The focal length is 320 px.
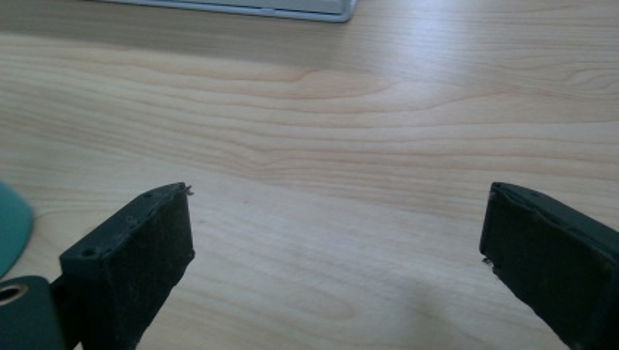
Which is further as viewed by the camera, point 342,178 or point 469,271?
point 342,178

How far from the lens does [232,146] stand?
0.559 feet

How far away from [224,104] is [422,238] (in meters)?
0.132

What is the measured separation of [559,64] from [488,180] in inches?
3.98

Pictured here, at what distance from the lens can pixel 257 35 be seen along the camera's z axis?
0.736 feet

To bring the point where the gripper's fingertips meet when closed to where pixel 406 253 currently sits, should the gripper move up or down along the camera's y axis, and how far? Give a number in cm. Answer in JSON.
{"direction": "down", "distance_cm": 2.6}

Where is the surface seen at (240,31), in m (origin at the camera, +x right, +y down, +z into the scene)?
(-0.050, -0.104, 0.229)

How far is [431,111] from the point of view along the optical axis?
0.174m

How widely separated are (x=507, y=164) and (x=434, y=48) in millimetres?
93

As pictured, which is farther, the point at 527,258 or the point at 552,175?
the point at 552,175

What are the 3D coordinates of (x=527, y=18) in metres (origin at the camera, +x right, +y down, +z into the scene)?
(0.149, -0.106, 0.214)

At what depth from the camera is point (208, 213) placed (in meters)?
0.149

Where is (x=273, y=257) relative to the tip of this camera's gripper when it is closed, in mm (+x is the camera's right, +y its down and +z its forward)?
(-24, 29, 23)

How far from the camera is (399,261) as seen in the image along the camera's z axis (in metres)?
0.130

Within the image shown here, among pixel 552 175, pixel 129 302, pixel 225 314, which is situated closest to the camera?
pixel 129 302

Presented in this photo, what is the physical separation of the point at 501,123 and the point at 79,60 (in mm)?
276

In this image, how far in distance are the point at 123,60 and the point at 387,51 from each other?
7.13 inches

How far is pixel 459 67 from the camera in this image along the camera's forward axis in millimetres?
191

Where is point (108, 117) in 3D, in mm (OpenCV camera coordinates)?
(-120, -35, 190)

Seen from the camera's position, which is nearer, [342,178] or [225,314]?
[225,314]

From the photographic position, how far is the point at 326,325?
11.9 centimetres

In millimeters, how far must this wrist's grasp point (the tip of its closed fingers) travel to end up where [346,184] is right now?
41

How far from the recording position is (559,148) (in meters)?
0.155

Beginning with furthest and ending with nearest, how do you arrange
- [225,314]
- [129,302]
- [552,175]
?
1. [552,175]
2. [225,314]
3. [129,302]

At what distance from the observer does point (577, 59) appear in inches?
7.43

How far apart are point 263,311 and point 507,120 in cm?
15.4

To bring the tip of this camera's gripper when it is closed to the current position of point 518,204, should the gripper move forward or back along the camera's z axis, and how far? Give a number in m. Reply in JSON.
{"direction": "back", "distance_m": 0.037}
